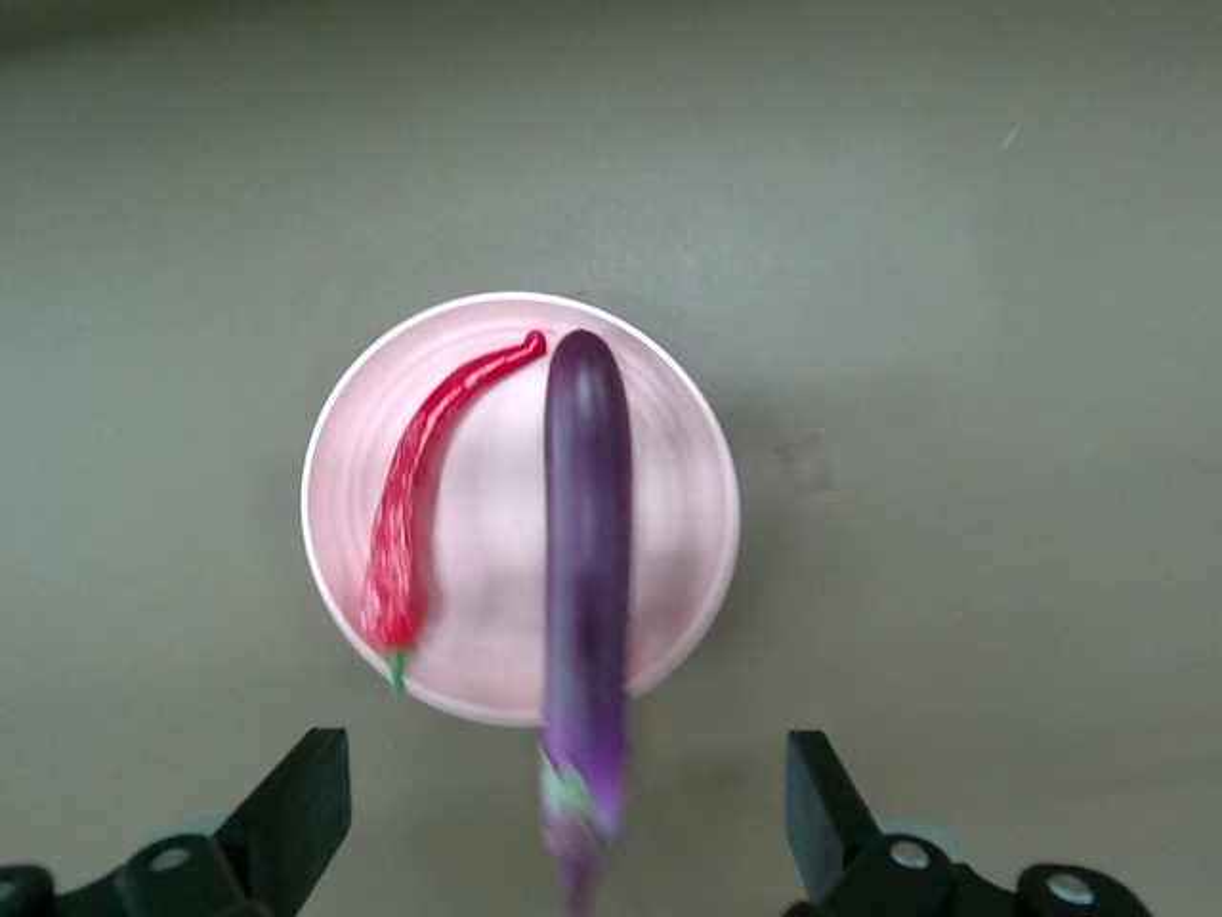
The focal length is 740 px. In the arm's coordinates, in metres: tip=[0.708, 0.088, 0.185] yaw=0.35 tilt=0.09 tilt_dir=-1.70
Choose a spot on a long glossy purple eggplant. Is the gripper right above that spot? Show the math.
Long glossy purple eggplant: at (587, 438)
Spot straight below the gripper: (596, 607)
Offset right in the picture ≈ -0.001 m
Offset up in the picture ≈ 0.059 m
Picture right, in the arm's axes = (cos(yaw), sin(yaw)) = (cos(0.35), sin(0.35)) = (0.939, 0.343)
Picture up, in the arm's axes = (-sin(yaw), cos(yaw)) = (-0.343, 0.939)
Move = offset right × picture right + offset up × picture up = -0.001 × (0.939, 0.343) + 0.059 × (-0.343, 0.939) = (-0.021, 0.055) m
New position = tip + move = (0.708, 0.088) + (-0.021, 0.055) = (0.687, 0.143) m
Distance to move = √((-0.021)² + 0.055²) = 0.059 m
Lined up (within 0.02 m)? 0.059 ≥ 0.02, so no
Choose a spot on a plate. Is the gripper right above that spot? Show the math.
Plate: at (478, 663)
Spot straight below the gripper: (596, 607)
Offset right in the picture ≈ -0.066 m
Offset up in the picture ≈ -0.064 m
Picture right, in the arm's axes = (cos(yaw), sin(yaw)) = (cos(0.35), sin(0.35)) = (0.939, 0.343)
Picture up, in the arm's axes = (-sin(yaw), cos(yaw)) = (-0.343, 0.939)
Move = offset right × picture right + offset up × picture up = -0.066 × (0.939, 0.343) + (-0.064) × (-0.343, 0.939) = (-0.040, -0.083) m
New position = tip + move = (0.708, 0.088) + (-0.040, -0.083) = (0.668, 0.005) m
Distance to move = √((-0.040)² + (-0.083)²) = 0.092 m
Lined up (within 0.02 m)? 0.092 ≥ 0.02, so no
